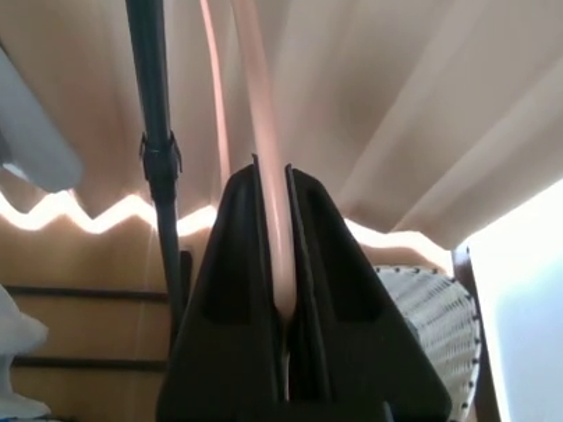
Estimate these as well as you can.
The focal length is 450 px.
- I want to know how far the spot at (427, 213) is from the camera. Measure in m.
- The spot at (427, 213) lies at roughly 1.151 m from the camera.
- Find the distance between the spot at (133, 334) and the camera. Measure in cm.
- The spot at (133, 334) appears at a camera distance of 98.8 cm.
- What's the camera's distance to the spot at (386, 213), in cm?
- Relative to the camera, the spot at (386, 213) sits at a depth of 115.2 cm.
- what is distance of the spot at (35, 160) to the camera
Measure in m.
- The range from the camera to the spot at (35, 160) is 0.697 m.
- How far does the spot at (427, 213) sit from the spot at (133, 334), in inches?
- A string stretched from the spot at (133, 334) to the spot at (427, 213) would measure 29.6 in.
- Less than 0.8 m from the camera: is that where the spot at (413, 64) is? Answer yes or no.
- yes
